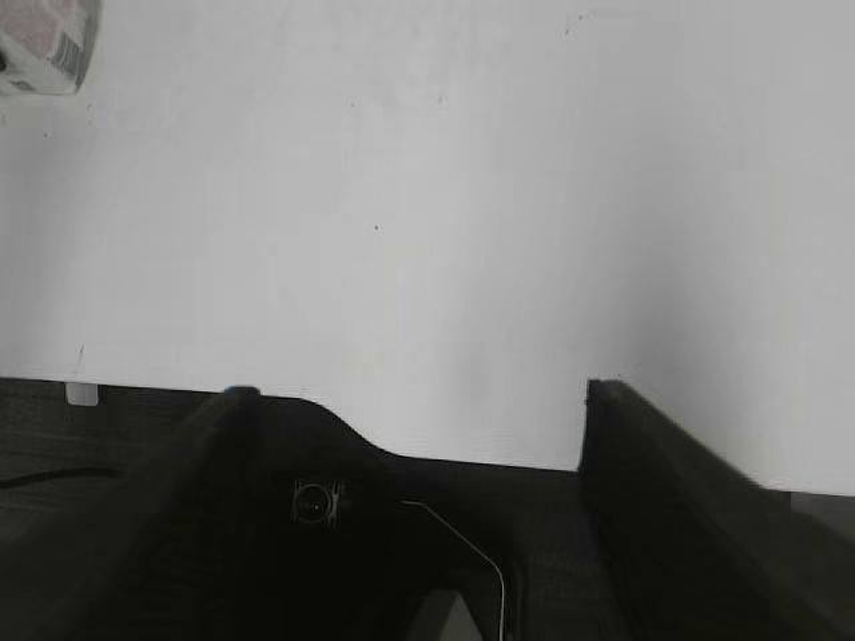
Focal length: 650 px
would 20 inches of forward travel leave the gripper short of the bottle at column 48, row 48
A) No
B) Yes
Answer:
A
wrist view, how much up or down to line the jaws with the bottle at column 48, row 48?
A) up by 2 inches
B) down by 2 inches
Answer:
A
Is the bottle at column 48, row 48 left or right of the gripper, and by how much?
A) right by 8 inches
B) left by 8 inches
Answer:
B
